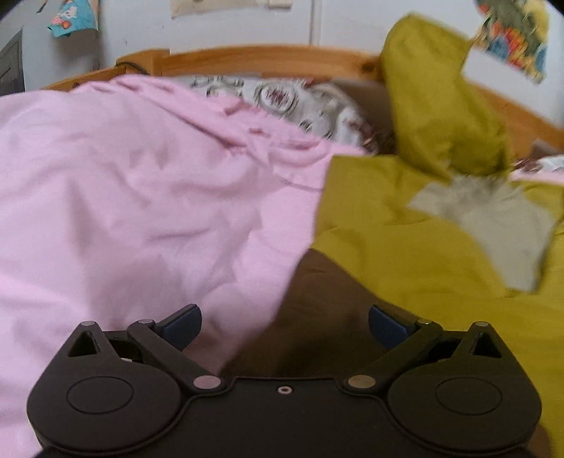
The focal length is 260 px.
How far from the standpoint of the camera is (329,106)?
318 millimetres

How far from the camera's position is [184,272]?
0.526ft

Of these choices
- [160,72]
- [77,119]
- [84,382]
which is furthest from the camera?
[160,72]

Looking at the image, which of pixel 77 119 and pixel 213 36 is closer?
pixel 77 119

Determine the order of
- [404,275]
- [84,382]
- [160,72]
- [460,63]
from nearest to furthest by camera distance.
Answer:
[84,382]
[404,275]
[460,63]
[160,72]

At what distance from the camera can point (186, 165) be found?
17.9 cm

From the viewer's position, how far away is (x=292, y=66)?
0.324m

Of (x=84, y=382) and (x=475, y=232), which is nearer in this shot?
(x=84, y=382)

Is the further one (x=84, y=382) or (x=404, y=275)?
(x=404, y=275)

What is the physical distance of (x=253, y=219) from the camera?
211mm

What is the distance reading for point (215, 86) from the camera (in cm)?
26.0

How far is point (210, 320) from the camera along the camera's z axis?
15.8 centimetres

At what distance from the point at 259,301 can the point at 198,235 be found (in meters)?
0.061

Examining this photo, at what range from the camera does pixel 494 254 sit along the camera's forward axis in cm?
17.9

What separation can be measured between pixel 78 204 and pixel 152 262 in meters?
0.059

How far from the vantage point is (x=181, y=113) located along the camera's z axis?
0.200m

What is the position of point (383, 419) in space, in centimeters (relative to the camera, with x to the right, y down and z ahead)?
(2.2, 3.8, 4.5)

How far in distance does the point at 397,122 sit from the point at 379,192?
0.273 ft

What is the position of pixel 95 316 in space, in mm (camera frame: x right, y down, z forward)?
(-105, 40, 115)

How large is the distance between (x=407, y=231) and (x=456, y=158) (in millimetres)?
132

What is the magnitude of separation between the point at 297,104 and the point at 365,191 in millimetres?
152

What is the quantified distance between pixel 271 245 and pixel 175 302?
8.6 centimetres

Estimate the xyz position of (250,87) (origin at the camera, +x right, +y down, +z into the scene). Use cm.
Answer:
(-4.1, -19.2, 28.0)
